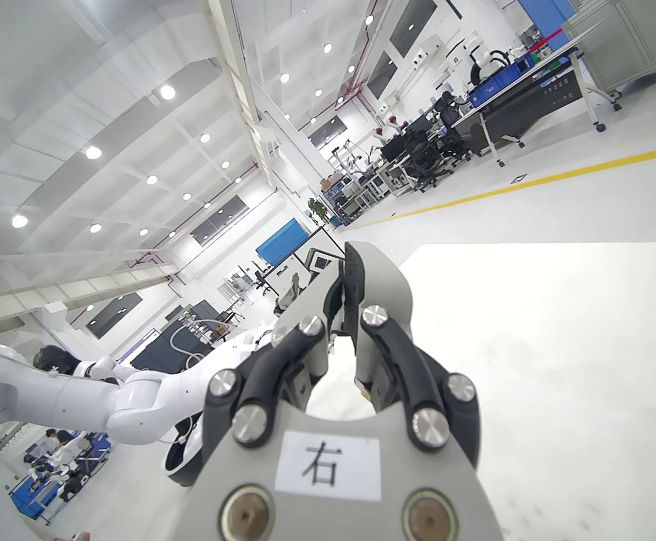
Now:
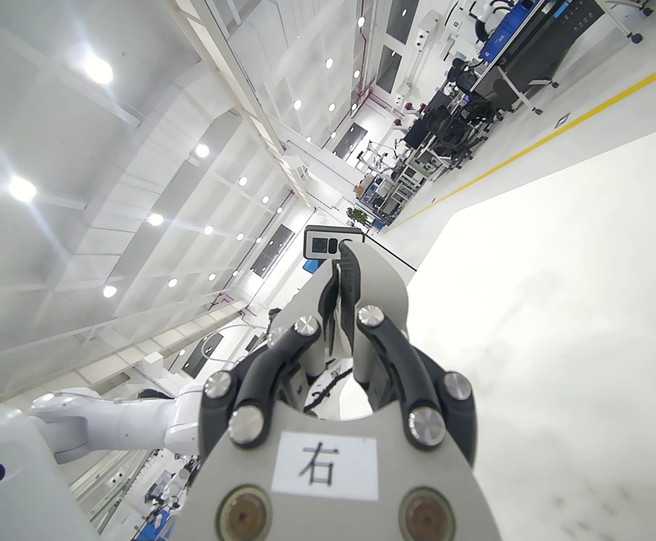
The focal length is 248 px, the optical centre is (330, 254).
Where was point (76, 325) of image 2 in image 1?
out of view
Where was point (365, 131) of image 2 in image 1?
[344, 127]
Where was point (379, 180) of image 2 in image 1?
[347, 180]
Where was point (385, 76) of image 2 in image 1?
[377, 81]
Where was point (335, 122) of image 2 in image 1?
[318, 109]
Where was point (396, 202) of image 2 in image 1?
[358, 206]
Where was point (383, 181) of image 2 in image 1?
[351, 182]
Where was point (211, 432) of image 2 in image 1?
on the gripper
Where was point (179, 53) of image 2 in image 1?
out of view
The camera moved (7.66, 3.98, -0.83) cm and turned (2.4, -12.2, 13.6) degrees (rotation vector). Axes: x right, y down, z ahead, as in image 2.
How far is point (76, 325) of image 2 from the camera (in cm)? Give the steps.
Same point in image 1: out of view, so can't triangulate
Depth ≈ 391.3 cm
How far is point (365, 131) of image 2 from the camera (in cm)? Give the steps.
Same point in image 1: (344, 127)
Lens distortion: small
Corrected for the turn = (344, 127) rotated by (-2.4, 12.2, -13.6) degrees = (367, 131)
Shift in x = 367 - 365 = 2 px, too small to triangulate
Depth ≈ 680.0 cm
